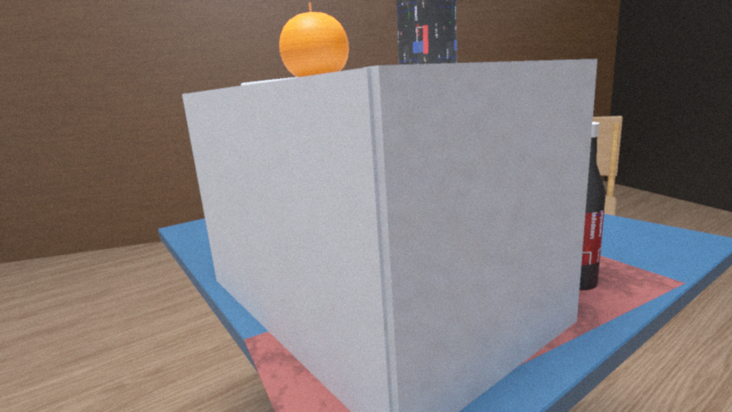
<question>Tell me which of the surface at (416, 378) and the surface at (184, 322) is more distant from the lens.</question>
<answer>the surface at (184, 322)</answer>
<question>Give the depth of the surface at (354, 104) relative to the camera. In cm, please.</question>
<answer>28.0 cm</answer>
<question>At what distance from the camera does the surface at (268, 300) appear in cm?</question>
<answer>51.0 cm</answer>
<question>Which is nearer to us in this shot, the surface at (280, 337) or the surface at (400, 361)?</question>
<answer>the surface at (400, 361)</answer>
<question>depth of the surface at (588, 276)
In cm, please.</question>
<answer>57.4 cm</answer>
